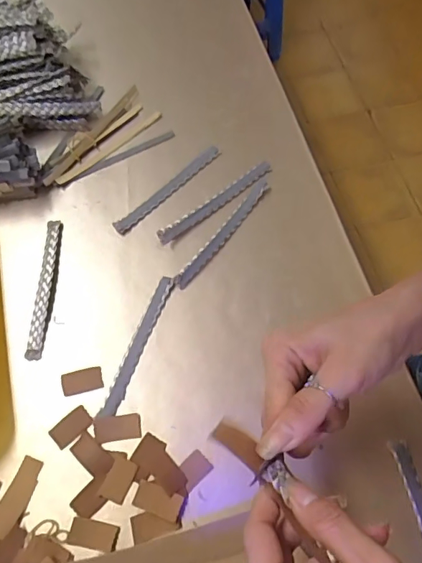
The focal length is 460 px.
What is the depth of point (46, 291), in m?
0.43
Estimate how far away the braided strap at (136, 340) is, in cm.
40.8
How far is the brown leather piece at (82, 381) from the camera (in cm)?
39.8
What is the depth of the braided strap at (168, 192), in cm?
47.7
